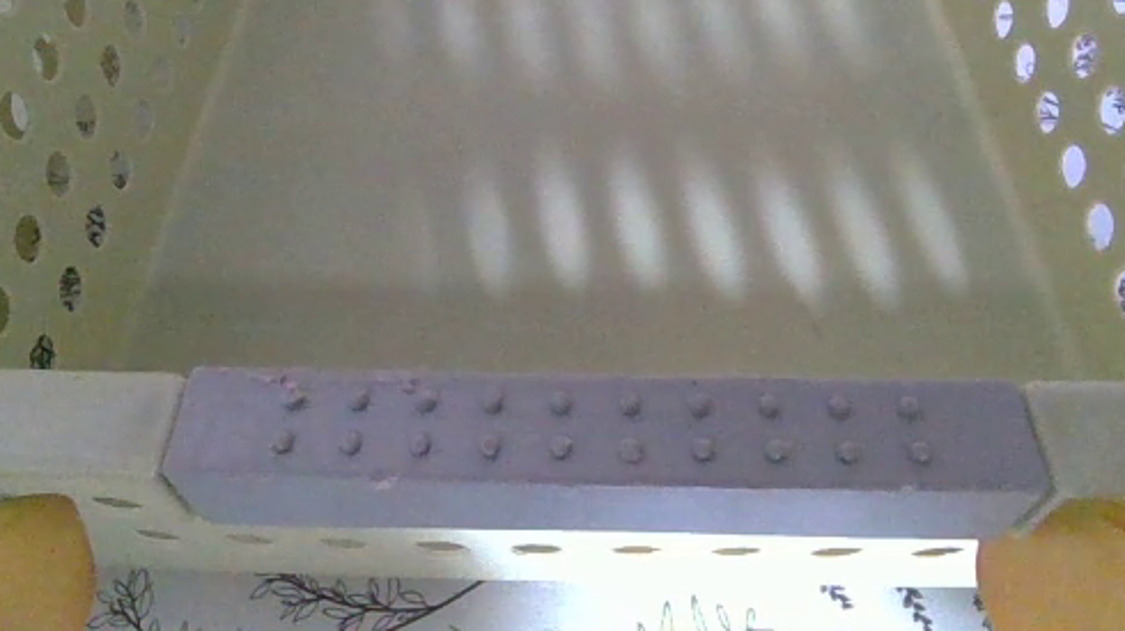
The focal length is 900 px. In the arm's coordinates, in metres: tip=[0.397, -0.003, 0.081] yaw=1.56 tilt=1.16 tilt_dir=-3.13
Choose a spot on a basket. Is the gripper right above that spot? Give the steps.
Basket: pixel (637, 102)
Where the gripper would land: (534, 535)
Offset right in the picture ≈ 0.025 m
Offset up in the picture ≈ 0.126 m
Picture right, in the arm's axes = (cos(yaw), sin(yaw)) = (cos(1.56), sin(1.56)) = (0.011, 1.000)
Picture up, in the arm's axes = (-sin(yaw), cos(yaw)) = (-1.000, 0.011)
Move = offset right * picture right + offset up * picture up = 0.025 * (0.011, 1.000) + 0.126 * (-1.000, 0.011) = (-0.126, 0.026) m
New position = tip + move = (0.397, -0.003) + (-0.126, 0.026) = (0.271, 0.023) m
Length of the move = sqrt((-0.126)^2 + 0.026^2) = 0.129 m
Lined up (within 0.02 m)? 0.129 >= 0.02, so no
